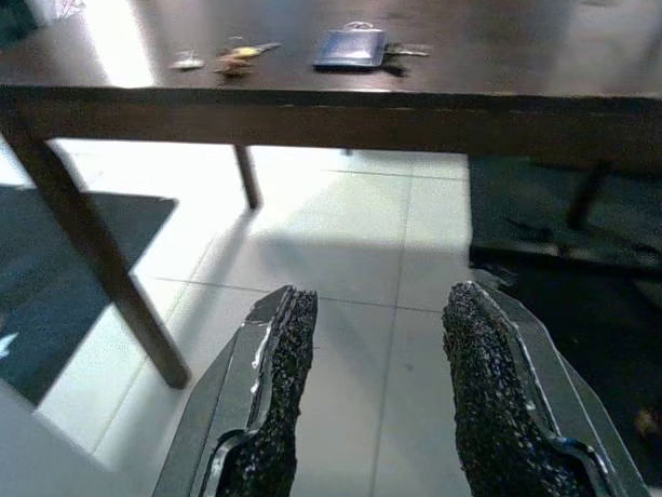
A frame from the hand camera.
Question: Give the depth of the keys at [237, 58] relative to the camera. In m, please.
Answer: ~0.509m

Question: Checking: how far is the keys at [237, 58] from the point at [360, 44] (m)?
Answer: ~0.143m

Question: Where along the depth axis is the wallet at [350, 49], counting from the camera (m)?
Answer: ~0.494m

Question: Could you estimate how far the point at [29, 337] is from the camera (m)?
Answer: ~1.175m

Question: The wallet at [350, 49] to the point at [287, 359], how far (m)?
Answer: ~0.476m

